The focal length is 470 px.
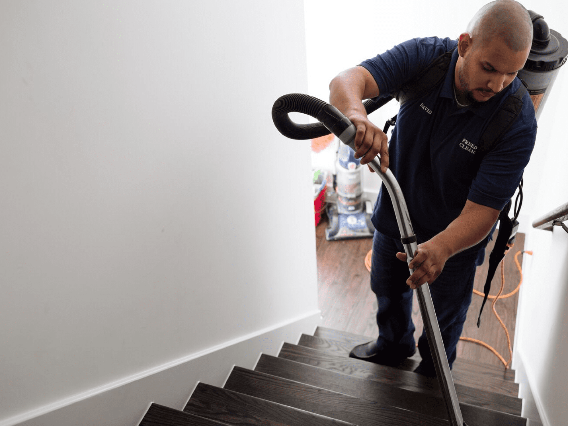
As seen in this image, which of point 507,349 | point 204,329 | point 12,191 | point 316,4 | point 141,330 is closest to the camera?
point 12,191

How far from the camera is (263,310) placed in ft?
6.67

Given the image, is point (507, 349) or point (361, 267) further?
point (361, 267)

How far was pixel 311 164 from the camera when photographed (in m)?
2.11

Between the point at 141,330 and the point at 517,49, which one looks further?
the point at 141,330

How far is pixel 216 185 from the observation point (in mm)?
1566

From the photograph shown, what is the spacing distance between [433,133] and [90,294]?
1.08 m

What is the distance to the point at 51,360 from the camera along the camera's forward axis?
1.21m

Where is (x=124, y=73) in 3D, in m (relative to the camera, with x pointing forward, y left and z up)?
(1.16, 0.39, 0.34)

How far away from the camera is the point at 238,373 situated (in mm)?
1856

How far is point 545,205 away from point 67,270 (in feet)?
7.73

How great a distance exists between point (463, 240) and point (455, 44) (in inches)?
23.4

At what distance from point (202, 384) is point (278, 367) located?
391 mm

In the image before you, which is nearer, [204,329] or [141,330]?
[141,330]

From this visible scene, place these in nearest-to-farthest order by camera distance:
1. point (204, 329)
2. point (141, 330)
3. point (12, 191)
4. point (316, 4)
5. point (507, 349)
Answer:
point (12, 191) < point (141, 330) < point (204, 329) < point (507, 349) < point (316, 4)

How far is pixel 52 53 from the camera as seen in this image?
99 cm

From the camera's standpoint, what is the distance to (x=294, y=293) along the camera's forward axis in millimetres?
2265

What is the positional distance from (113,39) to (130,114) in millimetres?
187

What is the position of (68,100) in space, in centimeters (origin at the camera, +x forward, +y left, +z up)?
(105, 48, 25)

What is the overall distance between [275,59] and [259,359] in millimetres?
1249

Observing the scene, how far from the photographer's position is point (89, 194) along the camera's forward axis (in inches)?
45.9

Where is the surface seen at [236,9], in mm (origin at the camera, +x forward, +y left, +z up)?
(1410, 142, 607)

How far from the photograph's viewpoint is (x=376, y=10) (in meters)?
3.09
